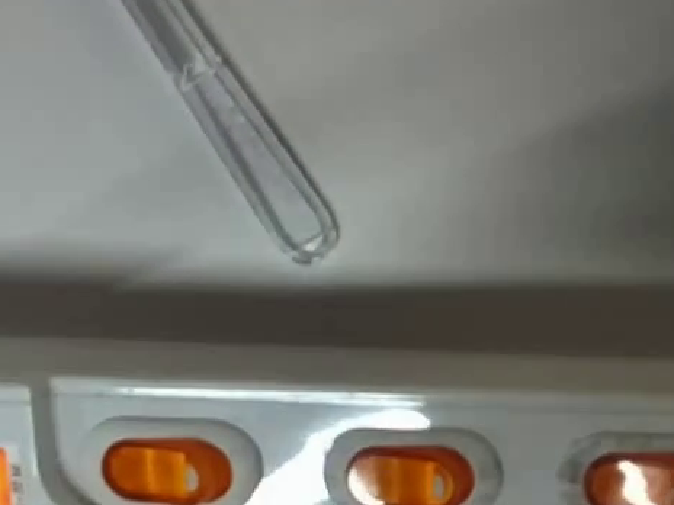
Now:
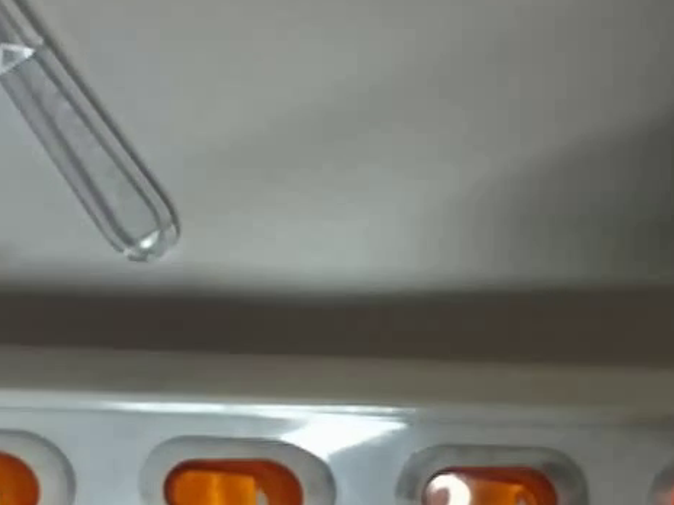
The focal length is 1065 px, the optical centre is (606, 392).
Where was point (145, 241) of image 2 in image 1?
[310, 244]
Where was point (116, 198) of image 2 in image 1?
[284, 204]
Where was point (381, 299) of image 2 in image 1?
[524, 297]
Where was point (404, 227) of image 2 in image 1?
[548, 229]
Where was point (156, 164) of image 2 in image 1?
[320, 172]
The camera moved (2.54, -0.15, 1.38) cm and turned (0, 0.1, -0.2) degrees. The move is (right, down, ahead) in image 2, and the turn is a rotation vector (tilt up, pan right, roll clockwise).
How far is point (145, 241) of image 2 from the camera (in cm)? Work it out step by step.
Match in image 1: (310, 244)
Lens distortion: small
With the camera's turn undone = (310, 244) rotated by (0, -0.1, 0.2) degrees = (309, 243)
Disparity in x = 309 - 145 = 164 px
Pixels from centre = 309 - 606 = -297 px
Depth = (focal length · move right - pixels from centre · move ahead) / disparity = (1065 · 2.54 - (-297) · 1.38) / 164 = (2705.1 - (-409.86)) / 164 = 3114.96 / 164 = 19.0 cm
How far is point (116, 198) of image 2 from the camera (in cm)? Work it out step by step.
Match in image 1: (284, 204)
Lens distortion: small
With the camera's turn undone = (284, 204) rotated by (0, -0.1, 0.2) degrees = (283, 203)
Disparity in x = 283 - 116 = 167 px
Pixels from centre = 283 - 606 = -323 px
Depth = (focal length · move right - pixels from centre · move ahead) / disparity = (1065 · 2.54 - (-323) · 1.38) / 167 = (2705.1 - (-445.74)) / 167 = 3150.84 / 167 = 18.9 cm
